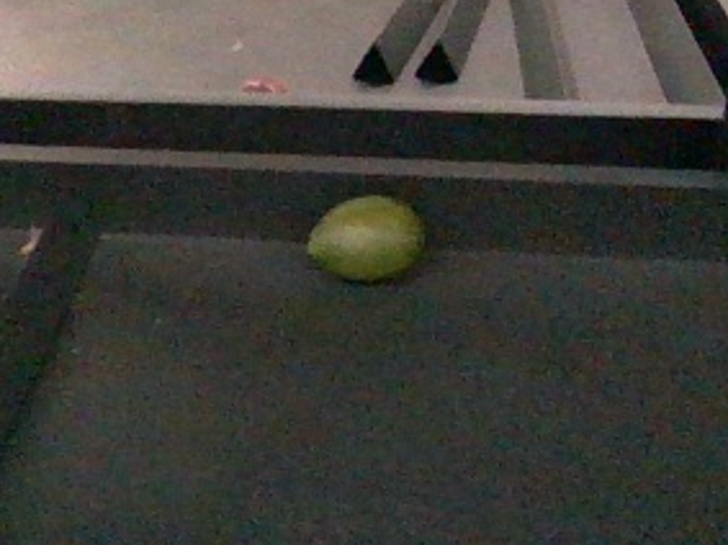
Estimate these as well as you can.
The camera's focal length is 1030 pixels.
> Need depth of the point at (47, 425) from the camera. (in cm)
68.5 cm
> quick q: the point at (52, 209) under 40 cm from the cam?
nope
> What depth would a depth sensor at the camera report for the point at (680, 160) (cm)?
88.5 cm
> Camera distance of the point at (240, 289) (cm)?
81.7 cm
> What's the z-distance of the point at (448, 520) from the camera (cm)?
63.1 cm
